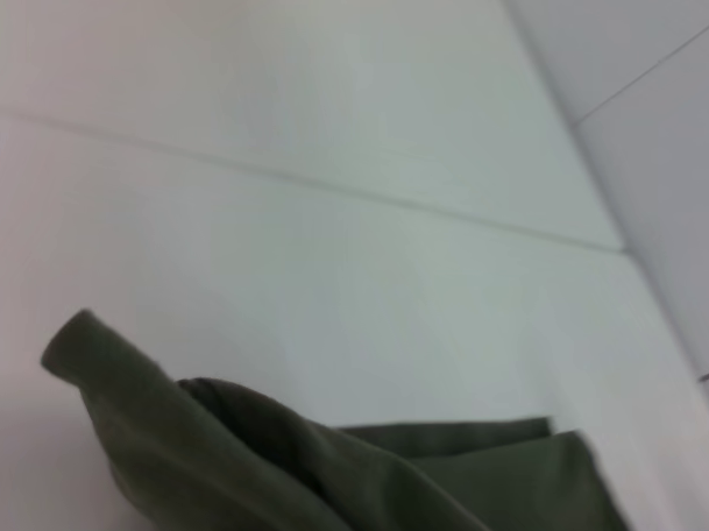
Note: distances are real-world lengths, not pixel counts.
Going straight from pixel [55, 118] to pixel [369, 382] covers nine inches.
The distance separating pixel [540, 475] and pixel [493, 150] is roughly sixteen inches.
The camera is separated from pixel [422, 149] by twenty-seven inches.
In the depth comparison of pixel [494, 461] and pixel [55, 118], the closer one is pixel [55, 118].
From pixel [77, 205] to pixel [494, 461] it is thirteen inches.
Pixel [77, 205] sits fourteen inches from the camera.
